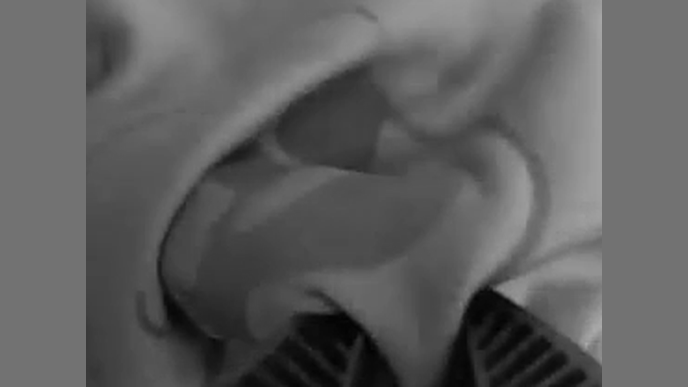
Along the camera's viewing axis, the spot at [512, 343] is 11.2 centimeters out.
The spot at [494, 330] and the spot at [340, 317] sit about 2.3 centimeters from each other.
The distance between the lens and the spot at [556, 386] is 10.1 centimeters.
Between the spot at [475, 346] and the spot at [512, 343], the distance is 0.5 centimeters.
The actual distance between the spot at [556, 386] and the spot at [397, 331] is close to 2.7 centimeters.
